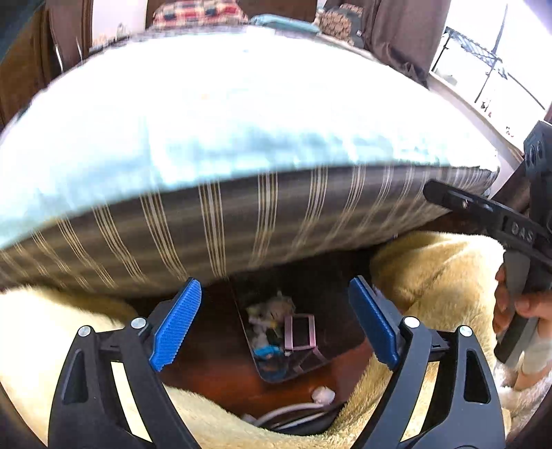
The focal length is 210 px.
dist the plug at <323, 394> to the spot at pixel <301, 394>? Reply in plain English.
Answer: I'd say 5.4 cm.
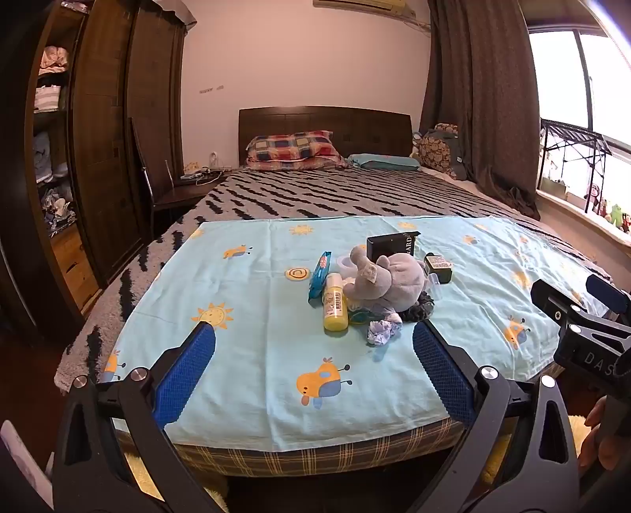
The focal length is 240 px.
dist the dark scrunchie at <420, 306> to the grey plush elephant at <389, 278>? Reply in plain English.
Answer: I'd say 8.6 cm.
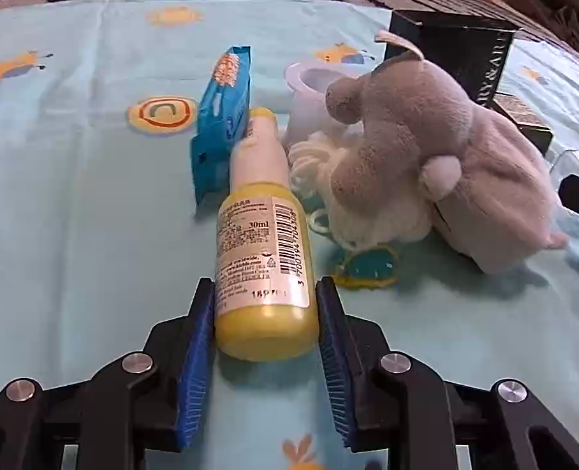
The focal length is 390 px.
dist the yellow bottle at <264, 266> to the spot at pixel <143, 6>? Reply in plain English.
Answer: I'd say 40.2 cm.
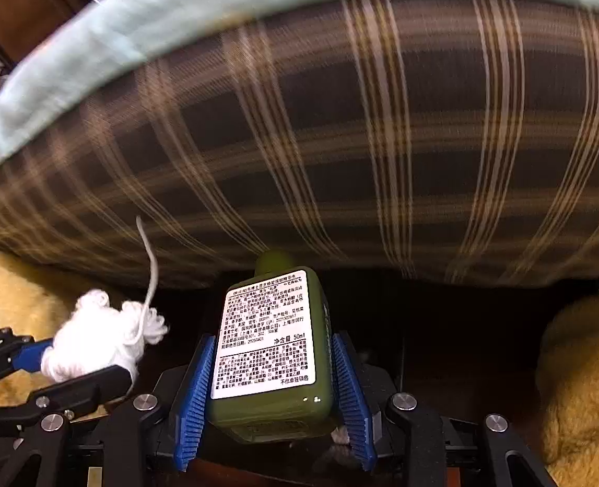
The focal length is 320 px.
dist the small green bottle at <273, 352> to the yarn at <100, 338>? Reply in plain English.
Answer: I'd say 10.1 cm.
